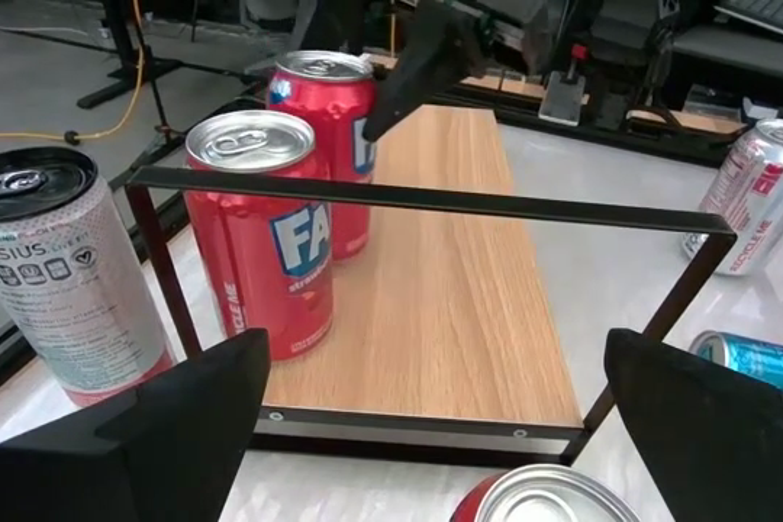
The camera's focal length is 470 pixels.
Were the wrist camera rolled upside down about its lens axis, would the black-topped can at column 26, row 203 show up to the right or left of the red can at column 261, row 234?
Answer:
right
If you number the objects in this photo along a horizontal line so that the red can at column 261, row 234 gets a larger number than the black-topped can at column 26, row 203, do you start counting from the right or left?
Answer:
left
